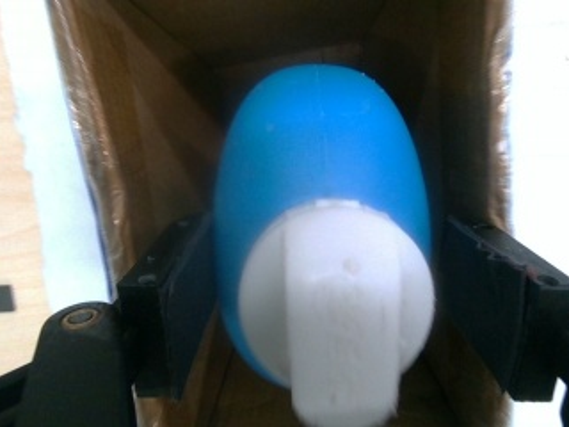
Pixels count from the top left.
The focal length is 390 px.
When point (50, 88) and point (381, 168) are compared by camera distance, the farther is point (50, 88).
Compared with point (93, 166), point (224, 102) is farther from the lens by 14.1 centimeters.
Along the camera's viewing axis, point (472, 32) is 9.2 centimeters out.
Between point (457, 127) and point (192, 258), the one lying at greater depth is point (457, 127).
